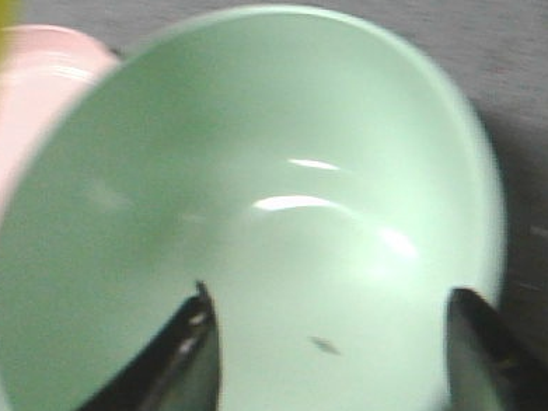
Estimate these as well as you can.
The image puts the surface at (245, 32) at a depth of 29.1 cm.
Comparing the surface at (440, 229) and the surface at (447, 352), the more distant object is the surface at (440, 229).
Measured from the camera, the surface at (379, 177) is 30.6 cm away.
